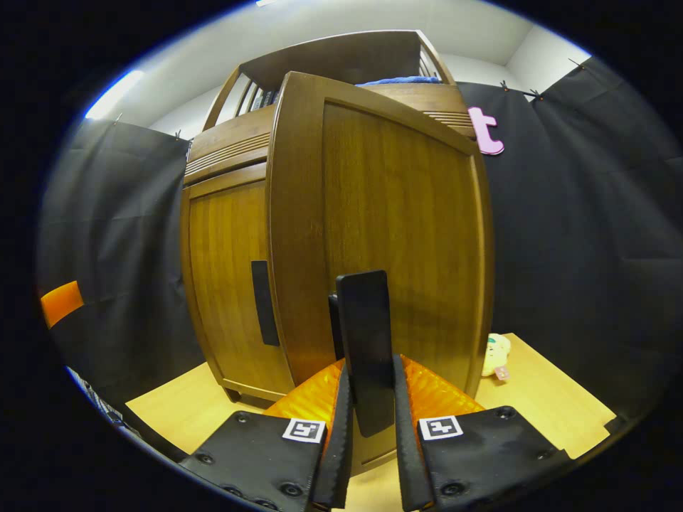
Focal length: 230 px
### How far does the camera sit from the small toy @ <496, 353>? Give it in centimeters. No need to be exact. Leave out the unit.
46

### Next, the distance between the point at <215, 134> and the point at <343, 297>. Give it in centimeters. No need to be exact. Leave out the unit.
49

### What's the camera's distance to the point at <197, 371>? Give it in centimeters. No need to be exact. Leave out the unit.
56

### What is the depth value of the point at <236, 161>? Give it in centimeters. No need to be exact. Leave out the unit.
34

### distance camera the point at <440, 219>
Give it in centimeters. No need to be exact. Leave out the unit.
22

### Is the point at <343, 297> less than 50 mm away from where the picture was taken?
No

